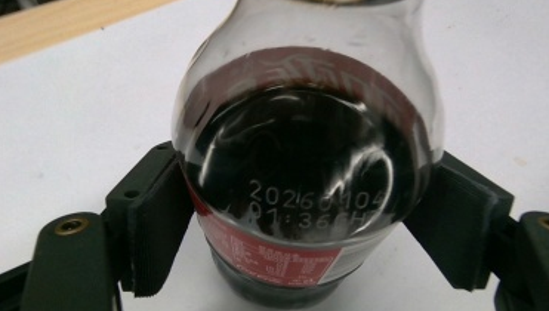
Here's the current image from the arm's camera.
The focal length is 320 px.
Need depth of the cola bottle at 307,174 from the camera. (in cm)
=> roughly 6.6 cm
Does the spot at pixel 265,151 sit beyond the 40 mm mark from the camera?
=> yes
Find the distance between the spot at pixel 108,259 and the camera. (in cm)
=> roughly 6.2 cm
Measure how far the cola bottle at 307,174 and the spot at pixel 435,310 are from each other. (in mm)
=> roughly 127 mm
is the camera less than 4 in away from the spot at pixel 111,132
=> no
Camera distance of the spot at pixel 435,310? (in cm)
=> roughly 14.8 cm
